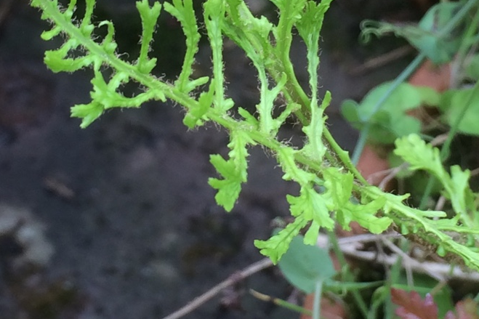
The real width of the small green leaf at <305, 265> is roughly 1.5 cm.
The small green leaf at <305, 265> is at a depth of 26.0 cm.
